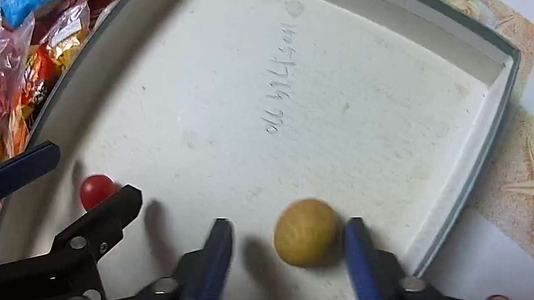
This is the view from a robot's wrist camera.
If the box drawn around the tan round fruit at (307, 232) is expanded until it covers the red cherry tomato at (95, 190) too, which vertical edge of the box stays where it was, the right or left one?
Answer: right
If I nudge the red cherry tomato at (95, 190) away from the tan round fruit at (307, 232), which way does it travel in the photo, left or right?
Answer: left
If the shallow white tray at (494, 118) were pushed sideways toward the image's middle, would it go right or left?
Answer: left
